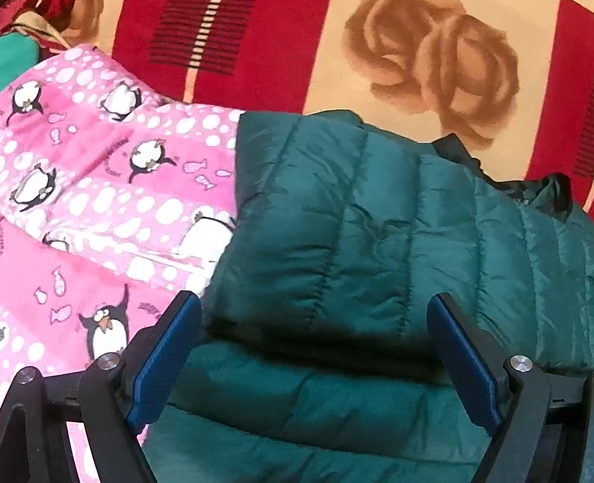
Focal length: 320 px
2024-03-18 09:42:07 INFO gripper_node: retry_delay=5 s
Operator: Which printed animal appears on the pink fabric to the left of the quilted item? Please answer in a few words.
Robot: Penguins
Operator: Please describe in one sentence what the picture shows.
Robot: A dark green quilted garment lies folded beside pink penguin-print fabric and in front of a red and tan rose-patterned textile, with two gripper fingers visible at the lower edge.
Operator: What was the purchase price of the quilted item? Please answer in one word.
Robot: Unknown
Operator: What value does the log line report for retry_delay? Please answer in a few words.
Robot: 5 s
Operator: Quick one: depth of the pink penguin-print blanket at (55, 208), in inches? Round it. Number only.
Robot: 8
